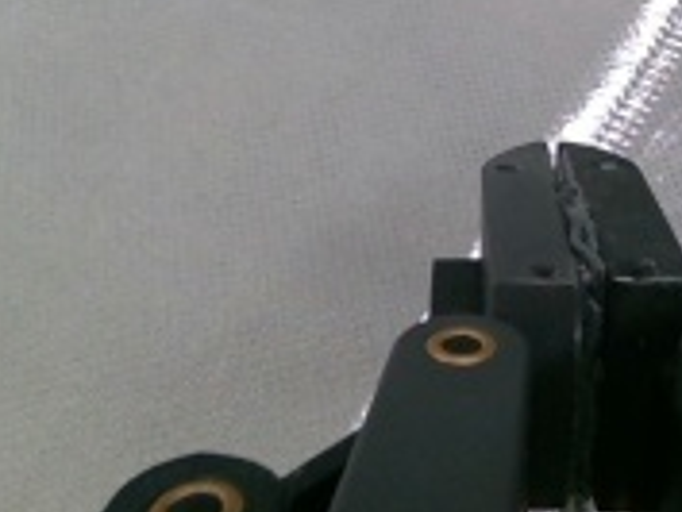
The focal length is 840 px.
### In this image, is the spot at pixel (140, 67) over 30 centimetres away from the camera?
no

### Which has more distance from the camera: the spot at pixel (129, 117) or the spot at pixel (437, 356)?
the spot at pixel (129, 117)

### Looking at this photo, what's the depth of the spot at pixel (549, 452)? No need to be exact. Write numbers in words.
eight centimetres

